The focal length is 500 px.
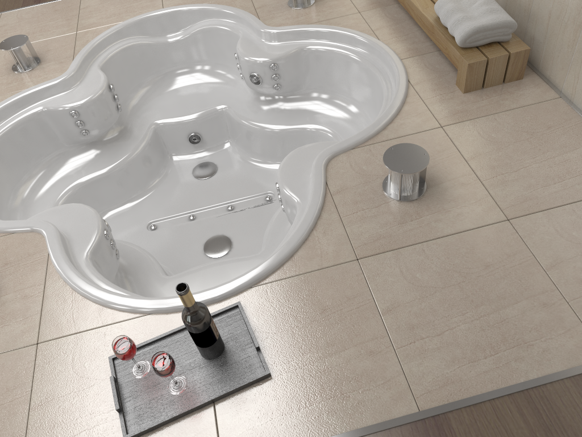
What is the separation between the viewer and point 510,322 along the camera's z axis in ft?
4.49

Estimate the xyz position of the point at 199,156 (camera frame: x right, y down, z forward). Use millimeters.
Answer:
(-540, -365, 2983)

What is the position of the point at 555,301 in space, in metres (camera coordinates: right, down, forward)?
(0.73, 0.23, 1.40)

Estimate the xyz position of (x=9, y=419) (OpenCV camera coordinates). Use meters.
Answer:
(-0.76, 0.54, 1.36)

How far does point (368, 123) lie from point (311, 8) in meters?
0.72

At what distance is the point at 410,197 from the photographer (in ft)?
5.61

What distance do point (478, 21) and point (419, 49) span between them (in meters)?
0.36

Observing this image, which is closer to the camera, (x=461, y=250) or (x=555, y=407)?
(x=555, y=407)

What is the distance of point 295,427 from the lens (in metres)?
1.25

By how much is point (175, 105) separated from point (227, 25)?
1.78 feet

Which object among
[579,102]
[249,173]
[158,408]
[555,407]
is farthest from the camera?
[249,173]

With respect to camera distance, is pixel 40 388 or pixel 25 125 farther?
pixel 25 125

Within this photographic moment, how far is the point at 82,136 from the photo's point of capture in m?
2.58

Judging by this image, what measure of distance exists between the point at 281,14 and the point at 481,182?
5.03ft

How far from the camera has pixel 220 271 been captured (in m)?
2.10

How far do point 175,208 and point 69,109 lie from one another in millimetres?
714

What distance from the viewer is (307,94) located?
2.73 metres

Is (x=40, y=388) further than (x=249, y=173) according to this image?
No

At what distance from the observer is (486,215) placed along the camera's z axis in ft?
5.32

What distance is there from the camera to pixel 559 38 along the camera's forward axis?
6.28 feet

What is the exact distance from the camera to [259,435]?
1.25 metres

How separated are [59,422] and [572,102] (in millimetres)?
2049

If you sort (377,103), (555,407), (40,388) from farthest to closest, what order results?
(377,103)
(40,388)
(555,407)
